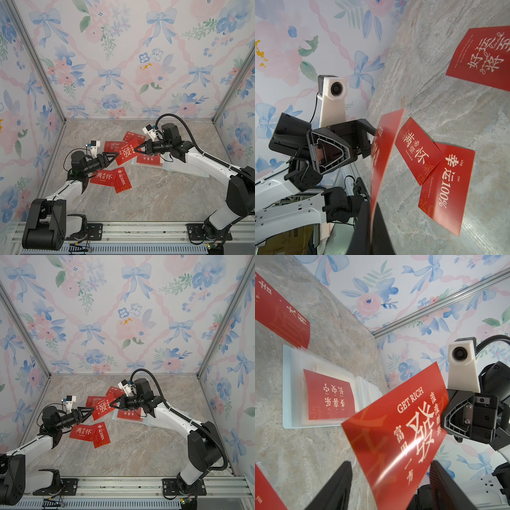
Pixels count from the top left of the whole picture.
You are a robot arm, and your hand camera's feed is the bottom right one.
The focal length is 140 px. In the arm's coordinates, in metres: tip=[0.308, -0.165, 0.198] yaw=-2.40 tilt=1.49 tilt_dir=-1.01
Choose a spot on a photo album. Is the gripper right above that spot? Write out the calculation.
Photo album: pixel (287, 391)
Where the gripper would land: (381, 467)
Error right in the picture ≈ -0.020 m
Error up in the picture ≈ 0.140 m
Picture right, in the arm's axes = (cos(yaw), sin(yaw)) = (cos(-2.40), sin(-2.40)) = (-0.737, -0.675)
Picture up, in the arm's axes = (-sin(yaw), cos(yaw)) = (0.675, -0.737)
Move = error right * picture right + error up * picture up = -0.020 * (-0.737, -0.675) + 0.140 * (0.675, -0.737) = (0.109, -0.090) m
Target = tip + move = (0.308, -0.165) + (0.109, -0.090) = (0.417, -0.255) m
Length of the move = sqrt(0.109^2 + (-0.090)^2) = 0.141 m
Lined up (within 0.02 m)? 0.141 >= 0.02, so no
